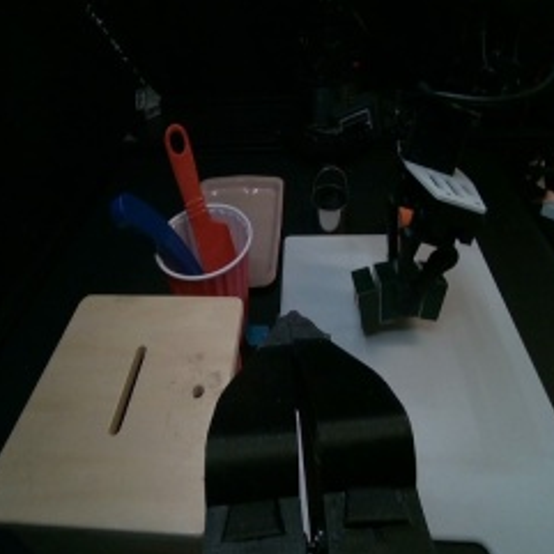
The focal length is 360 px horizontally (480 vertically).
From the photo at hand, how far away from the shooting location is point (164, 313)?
11.78 inches

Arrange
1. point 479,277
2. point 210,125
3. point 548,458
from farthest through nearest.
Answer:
point 210,125 → point 479,277 → point 548,458

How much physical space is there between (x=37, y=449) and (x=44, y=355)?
235mm

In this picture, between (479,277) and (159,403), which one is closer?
(159,403)

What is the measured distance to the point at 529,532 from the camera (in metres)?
0.281

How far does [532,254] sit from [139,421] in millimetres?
516

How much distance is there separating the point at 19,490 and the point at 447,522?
12.33 inches

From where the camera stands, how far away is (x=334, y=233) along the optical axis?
21.05 inches

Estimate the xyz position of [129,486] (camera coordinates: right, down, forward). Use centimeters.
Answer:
(-9.0, 9.6, 21.5)

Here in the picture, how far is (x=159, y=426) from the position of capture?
0.780 ft

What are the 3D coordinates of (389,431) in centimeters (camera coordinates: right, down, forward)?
(2.5, 2.6, 7.8)

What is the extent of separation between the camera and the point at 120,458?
226 millimetres

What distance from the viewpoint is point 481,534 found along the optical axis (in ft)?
0.925

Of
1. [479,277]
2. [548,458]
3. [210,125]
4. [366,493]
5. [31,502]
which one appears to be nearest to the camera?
[366,493]

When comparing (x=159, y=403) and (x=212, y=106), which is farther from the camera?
(x=212, y=106)

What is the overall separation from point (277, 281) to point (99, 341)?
245 mm

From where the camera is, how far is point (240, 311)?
29.8cm

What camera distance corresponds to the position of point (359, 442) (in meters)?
0.077

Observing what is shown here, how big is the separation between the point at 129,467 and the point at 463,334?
0.359 meters

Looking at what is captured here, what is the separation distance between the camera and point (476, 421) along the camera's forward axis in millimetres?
339

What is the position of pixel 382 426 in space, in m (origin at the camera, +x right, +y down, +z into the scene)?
(0.024, 0.025, 0.079)

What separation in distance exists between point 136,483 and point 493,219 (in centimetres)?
54.7
